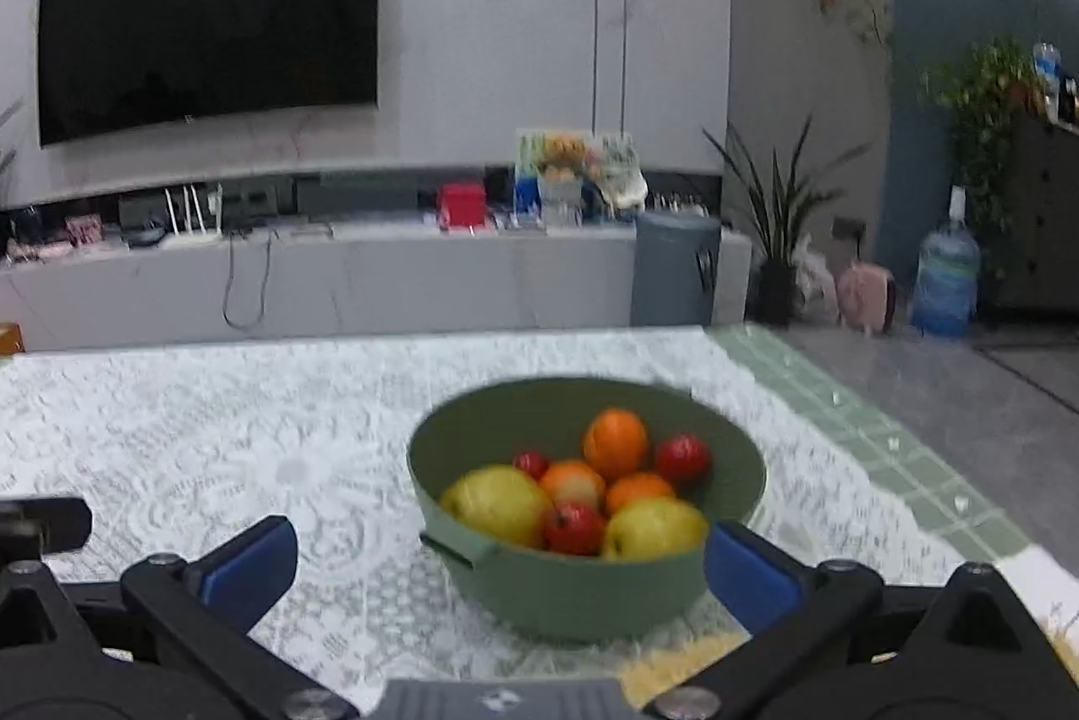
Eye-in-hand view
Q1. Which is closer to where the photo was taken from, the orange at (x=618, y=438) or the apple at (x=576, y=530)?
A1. The apple, it seems.

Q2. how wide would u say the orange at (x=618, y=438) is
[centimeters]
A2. It measures about 4.2cm.

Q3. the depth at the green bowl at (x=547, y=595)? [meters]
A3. It's 0.268m away.

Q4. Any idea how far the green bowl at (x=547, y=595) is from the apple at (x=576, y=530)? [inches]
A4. Around 2.2in, point to point.

